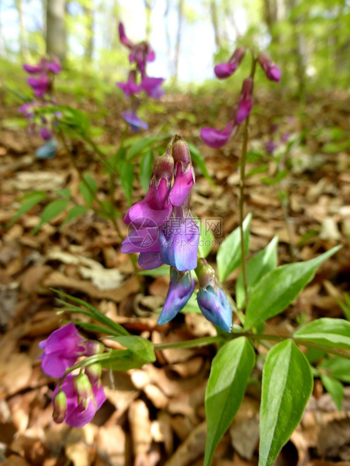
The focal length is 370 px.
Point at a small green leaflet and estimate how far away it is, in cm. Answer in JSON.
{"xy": [281, 289], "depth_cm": 11.9}
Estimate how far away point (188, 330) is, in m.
0.157
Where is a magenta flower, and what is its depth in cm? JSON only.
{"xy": [179, 240], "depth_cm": 8.6}
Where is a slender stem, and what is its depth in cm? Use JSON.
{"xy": [242, 184], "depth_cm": 12.1}
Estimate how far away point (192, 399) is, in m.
0.135
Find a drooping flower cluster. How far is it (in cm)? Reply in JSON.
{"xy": [174, 237], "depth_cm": 8.6}
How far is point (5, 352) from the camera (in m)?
0.152
